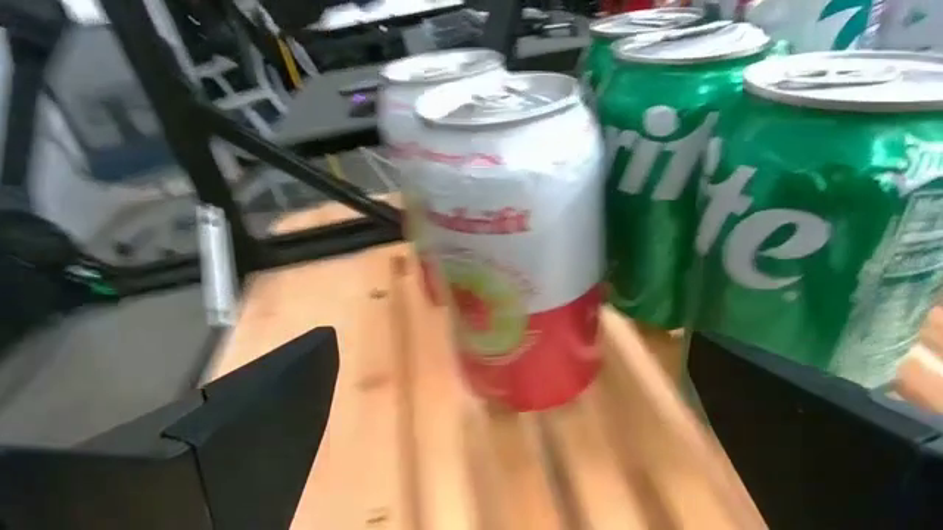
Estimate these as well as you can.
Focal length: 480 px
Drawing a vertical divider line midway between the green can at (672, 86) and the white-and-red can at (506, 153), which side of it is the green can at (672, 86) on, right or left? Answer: right
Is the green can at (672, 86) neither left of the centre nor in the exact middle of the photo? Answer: yes
